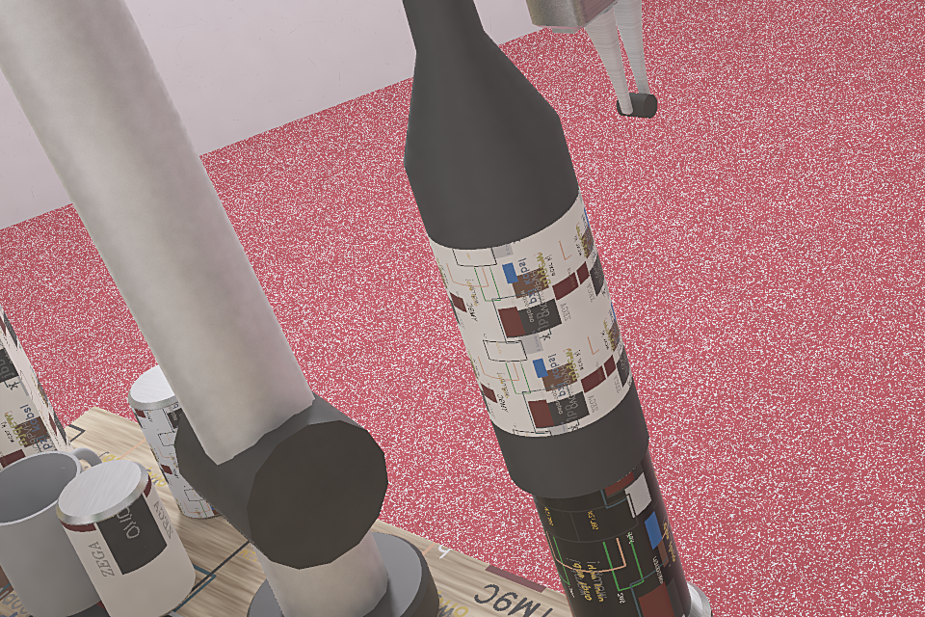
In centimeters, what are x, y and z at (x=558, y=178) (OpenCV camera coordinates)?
(4.4, -5.9, 77.4)

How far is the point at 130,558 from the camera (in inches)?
50.00

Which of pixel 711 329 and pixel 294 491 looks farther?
pixel 711 329

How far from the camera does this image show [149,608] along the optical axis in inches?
50.96

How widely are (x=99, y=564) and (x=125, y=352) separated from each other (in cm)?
219.9

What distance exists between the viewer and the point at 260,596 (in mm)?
1236

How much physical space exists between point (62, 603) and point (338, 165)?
2619 millimetres

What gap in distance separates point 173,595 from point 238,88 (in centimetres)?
293.1

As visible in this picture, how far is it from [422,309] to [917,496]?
3.717 ft

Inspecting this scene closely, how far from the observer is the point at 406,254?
3.439 meters

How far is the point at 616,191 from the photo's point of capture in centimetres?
341.3

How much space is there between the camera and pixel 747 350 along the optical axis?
2822 millimetres

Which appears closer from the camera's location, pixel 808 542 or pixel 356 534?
pixel 356 534

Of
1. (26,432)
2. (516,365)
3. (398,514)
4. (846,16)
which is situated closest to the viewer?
(516,365)

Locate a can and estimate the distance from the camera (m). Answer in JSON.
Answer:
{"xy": [617, 549], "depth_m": 0.877}

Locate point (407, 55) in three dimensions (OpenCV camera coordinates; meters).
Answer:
(-0.137, -0.625, 4.177)

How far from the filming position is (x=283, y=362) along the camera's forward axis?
3.593 ft

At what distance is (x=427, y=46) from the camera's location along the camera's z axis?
0.750m
